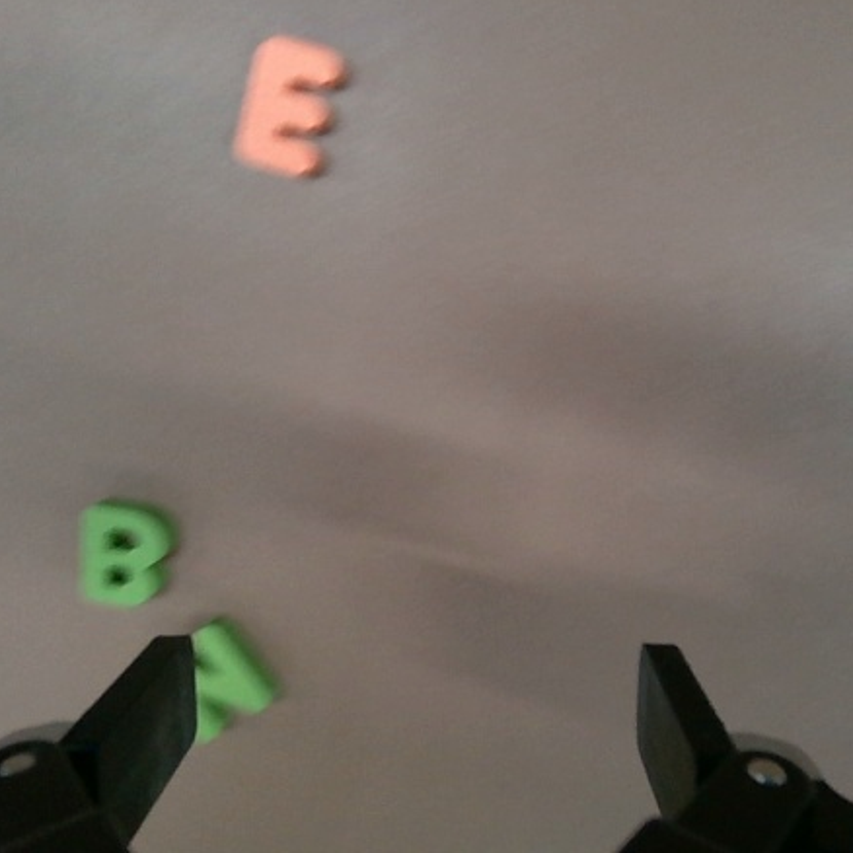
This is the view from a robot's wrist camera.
distance from camera to the green letter seen at (123, 540): 232mm
the green letter seen at (123, 540) grip opening: 25mm
